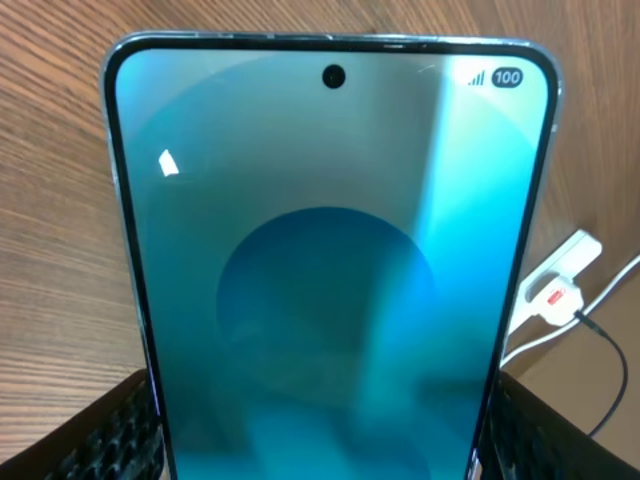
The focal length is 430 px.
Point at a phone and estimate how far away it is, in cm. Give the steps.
Position in the image: (331, 155)
Edges: (130, 256), (522, 256)
Span in the image = 522 − 130 = 392 px
True span ≈ 7.0 cm
Distance from the camera = focal length × true span ÷ span in the image = 430 × 7.0 ÷ 392 = 7.7 cm
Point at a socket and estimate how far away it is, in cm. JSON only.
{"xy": [580, 248], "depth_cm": 48.3}
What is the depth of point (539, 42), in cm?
25.9
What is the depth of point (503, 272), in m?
0.078
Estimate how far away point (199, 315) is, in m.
0.081
